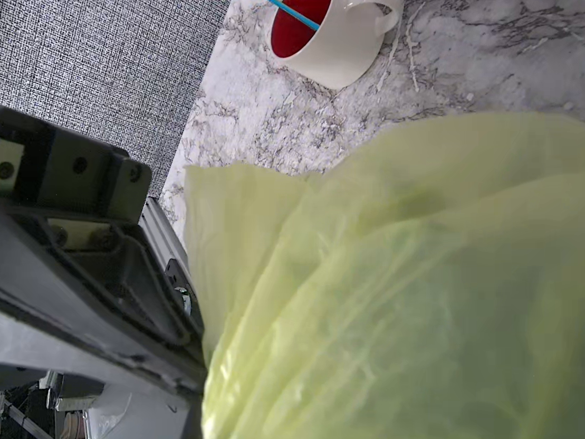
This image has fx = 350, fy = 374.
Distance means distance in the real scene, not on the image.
Say how far the spot at pixel (530, 77) is from the spot at pixel (154, 74).
Answer: 0.593 m
In three-dimensional space, how far apart are the spot at pixel (329, 145) and the spot at pixel (85, 183)?
Answer: 0.308 m
Find the distance between the spot at pixel (99, 97) and the spot at pixel (140, 32).
Answer: 0.137 m
Where along the depth axis is the spot at pixel (85, 183), counting from the camera?
Answer: 0.132 m
Give the depth of the spot at pixel (140, 32) relative to the camera.
Answer: 0.613 m
Which is more close to camera, the spot at pixel (154, 74) or the spot at pixel (530, 77)?
Answer: the spot at pixel (530, 77)
